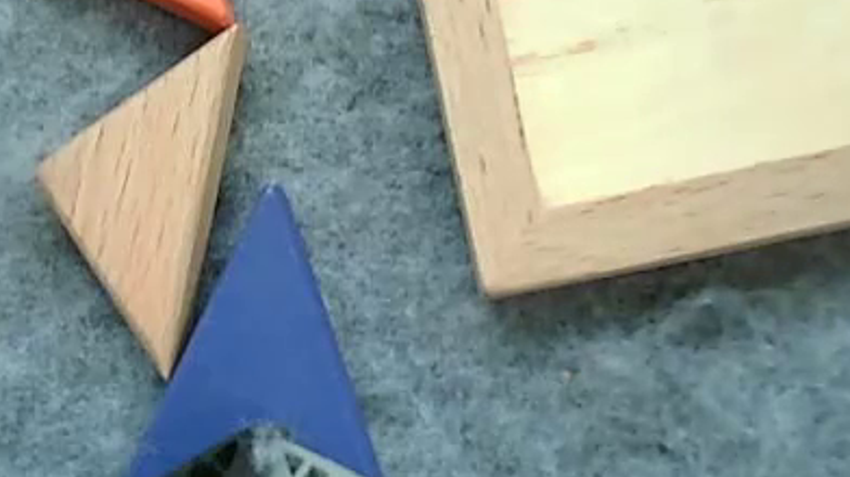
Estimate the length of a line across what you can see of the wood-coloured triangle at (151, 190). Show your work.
True size ≈ 2.4 cm
Opposite edges: (40, 166), (214, 204)
Size in the image = √((214 − 40)² + (204 − 166)²) = 178 px
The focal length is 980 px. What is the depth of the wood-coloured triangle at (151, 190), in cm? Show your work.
Distance from the camera = focal length × true size / size in the image = 980 × 2.4 / 178 = 13.2 cm
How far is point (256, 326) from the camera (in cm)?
12.9
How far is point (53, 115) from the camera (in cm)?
14.3
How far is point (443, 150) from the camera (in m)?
0.136
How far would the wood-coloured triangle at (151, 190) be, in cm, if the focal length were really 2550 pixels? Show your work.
Distance from the camera = focal length × true size / size in the image = 2550 × 2.4 / 178 = 34.4 cm
